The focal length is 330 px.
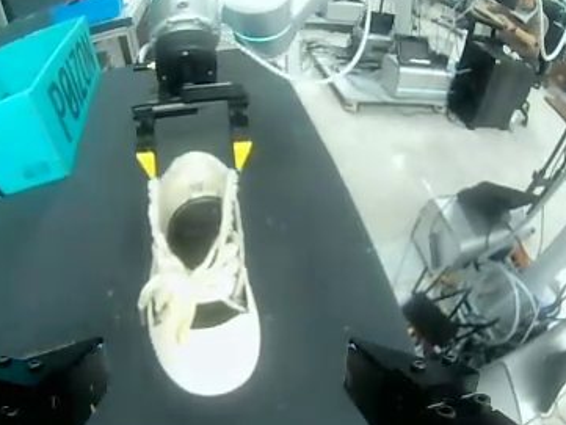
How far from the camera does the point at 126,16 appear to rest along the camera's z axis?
1.112m

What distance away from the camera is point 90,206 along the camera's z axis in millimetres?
384

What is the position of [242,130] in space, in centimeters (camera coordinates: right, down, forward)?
(-4.4, -9.2, 36.5)

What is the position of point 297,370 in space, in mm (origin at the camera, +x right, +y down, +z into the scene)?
(17, 141, 275)

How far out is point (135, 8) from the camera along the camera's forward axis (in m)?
1.182

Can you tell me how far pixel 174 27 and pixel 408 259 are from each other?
106.5 centimetres

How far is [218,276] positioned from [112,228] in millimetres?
197

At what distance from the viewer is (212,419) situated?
0.239 meters

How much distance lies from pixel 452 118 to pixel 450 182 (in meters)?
0.696

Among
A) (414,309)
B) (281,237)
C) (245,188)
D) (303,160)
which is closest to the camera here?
(281,237)

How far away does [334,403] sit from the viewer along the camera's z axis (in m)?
0.256

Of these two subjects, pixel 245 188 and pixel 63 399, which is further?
pixel 245 188

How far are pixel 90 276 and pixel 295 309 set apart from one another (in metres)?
0.227

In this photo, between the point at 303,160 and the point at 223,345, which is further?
the point at 303,160

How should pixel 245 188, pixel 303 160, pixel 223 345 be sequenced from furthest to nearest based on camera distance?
pixel 303 160
pixel 245 188
pixel 223 345

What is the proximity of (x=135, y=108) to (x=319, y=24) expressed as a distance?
303.6 cm

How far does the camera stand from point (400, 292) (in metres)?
1.056

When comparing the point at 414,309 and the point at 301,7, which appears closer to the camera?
the point at 301,7

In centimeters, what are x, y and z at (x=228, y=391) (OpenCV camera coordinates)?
(-4.0, 14.4, 23.7)

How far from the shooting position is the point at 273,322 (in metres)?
0.304

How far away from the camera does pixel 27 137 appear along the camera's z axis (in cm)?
34.1

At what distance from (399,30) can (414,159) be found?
35.84 inches

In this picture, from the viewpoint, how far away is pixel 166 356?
0.782ft
